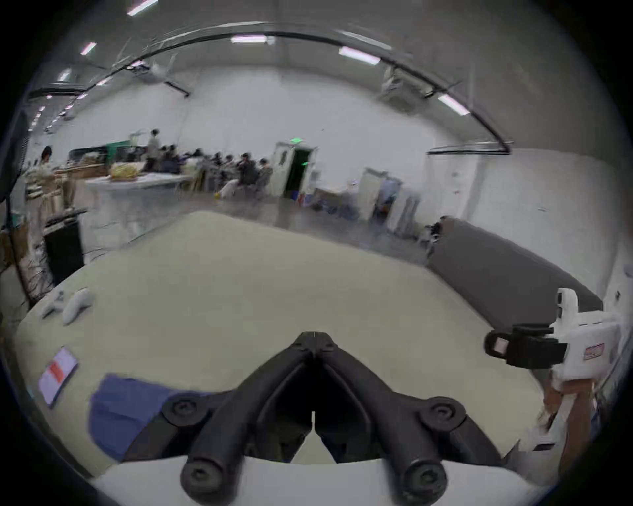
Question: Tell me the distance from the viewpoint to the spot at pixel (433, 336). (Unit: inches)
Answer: 24.8 inches.

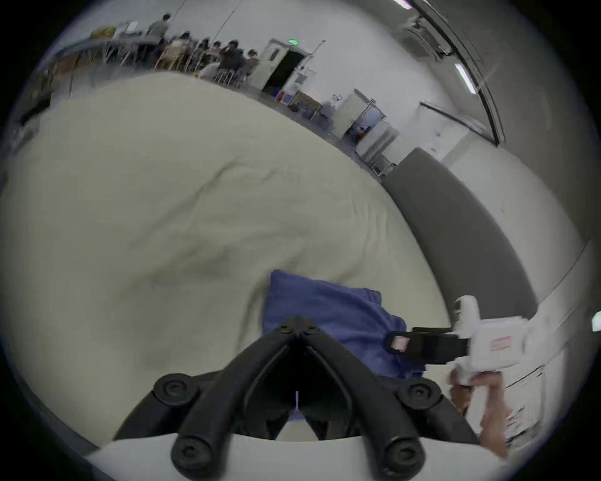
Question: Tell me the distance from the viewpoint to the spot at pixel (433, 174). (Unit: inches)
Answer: 38.8 inches.

